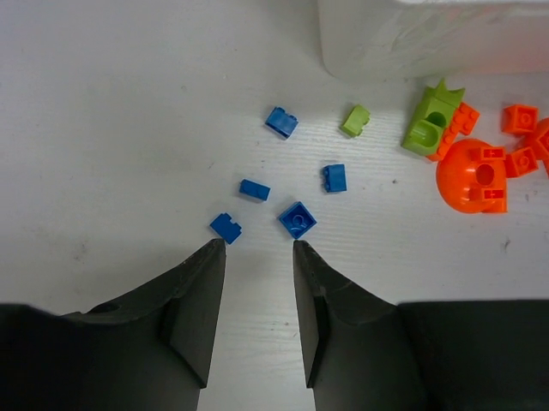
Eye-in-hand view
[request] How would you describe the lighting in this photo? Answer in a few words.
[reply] Fairly dim, with soft shadows
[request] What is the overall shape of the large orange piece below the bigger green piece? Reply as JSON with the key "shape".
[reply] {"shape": "round"}
[request] Is the spot at pixel (238, 186) or the spot at pixel (415, 17) the nearer one?
[reply] The spot at pixel (415, 17), by the look of it.
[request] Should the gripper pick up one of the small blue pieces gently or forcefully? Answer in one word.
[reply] Gently
[request] Depth reading at the orange dome at (467, 175)? A rough figure will do.
[reply] I'd estimate 200 millimetres.
[request] Does the table at (112, 103) sit beyond the 100 millimetres mark from the camera? Answer yes or no.
[reply] yes
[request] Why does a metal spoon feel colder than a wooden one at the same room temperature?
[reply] Metal conducts heat away from your hand faster than wood does.
[request] Camera-wise, the spot at pixel (386, 61) or the green block at (429, 128), which is closer?
[reply] The spot at pixel (386, 61) is in front.
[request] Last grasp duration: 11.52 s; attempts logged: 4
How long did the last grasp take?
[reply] The last grasp took 11.52 s.
